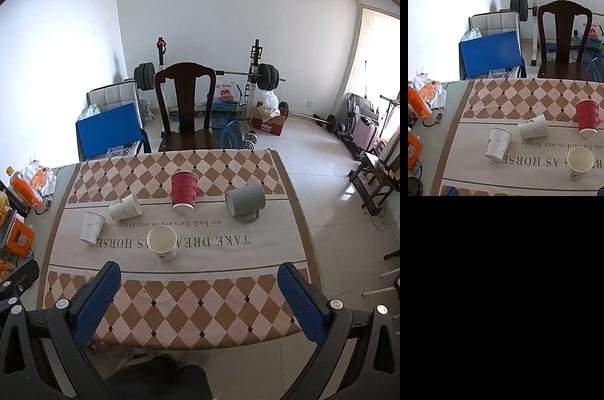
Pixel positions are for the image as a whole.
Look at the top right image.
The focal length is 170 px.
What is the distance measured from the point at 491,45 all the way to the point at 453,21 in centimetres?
35.1

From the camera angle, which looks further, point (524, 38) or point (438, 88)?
point (524, 38)

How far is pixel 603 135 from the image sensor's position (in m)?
0.531

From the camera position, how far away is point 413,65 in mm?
778

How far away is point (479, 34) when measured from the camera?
1361mm

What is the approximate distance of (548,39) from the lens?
2.482 meters

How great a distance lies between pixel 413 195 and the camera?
0.454 m

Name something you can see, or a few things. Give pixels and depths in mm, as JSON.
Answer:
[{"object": "red cup", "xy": [586, 121], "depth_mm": 511}]

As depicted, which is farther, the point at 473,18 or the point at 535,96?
the point at 473,18

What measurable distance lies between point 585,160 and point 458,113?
0.521m

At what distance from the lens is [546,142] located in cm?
54.9

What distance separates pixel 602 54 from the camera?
202.3 centimetres

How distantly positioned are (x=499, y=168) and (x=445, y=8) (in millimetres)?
1045

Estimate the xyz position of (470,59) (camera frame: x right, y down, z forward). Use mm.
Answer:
(-281, -307, 1307)

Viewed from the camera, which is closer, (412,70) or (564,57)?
(412,70)

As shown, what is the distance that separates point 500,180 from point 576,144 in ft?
0.920

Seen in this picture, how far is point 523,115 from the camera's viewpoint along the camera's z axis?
645mm

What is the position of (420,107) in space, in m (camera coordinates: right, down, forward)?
(-0.357, 0.024, 0.657)
